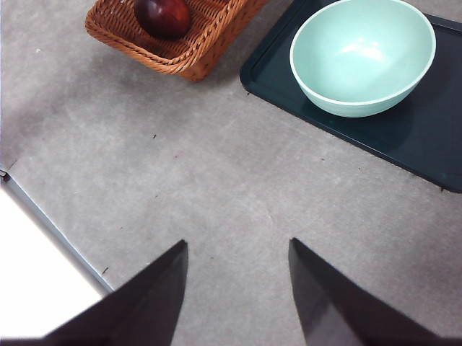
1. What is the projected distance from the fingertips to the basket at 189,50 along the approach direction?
Approx. 25.9 cm.
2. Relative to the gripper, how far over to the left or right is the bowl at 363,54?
Approximately 13.2 cm to the right.
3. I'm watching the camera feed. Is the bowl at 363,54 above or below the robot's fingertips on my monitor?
In the photo, the bowl at 363,54 is above the robot's fingertips.
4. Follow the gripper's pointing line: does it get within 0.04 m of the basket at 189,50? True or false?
False.
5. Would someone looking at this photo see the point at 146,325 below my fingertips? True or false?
True.
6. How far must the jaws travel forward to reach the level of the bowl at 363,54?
Looks like 26.0 cm.
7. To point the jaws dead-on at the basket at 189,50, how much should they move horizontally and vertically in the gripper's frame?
Go 5.0 cm to the left and 6.8 cm up.
